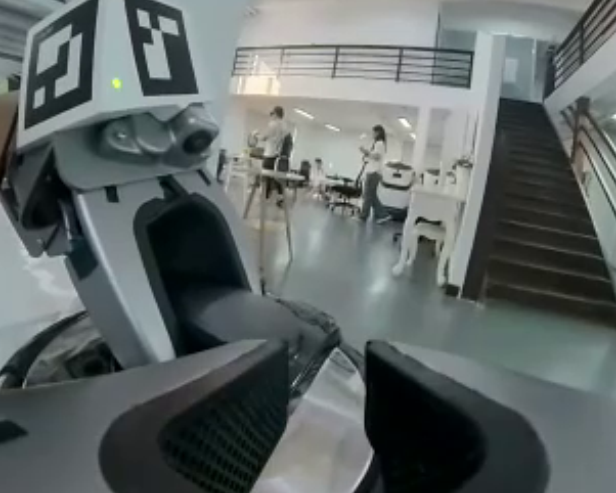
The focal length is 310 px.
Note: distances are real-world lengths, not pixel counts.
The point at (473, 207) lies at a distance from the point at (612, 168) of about one hundred ninety-three centimetres.
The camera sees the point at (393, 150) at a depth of five hundred ninety-nine centimetres.
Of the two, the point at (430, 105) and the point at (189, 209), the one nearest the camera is the point at (189, 209).
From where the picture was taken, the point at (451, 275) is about two hundred thirty centimetres away.
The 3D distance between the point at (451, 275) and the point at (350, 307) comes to eighty-nine centimetres.
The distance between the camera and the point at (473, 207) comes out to two hundred twelve centimetres.
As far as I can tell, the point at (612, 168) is two hundred twenty-seven centimetres from the camera.
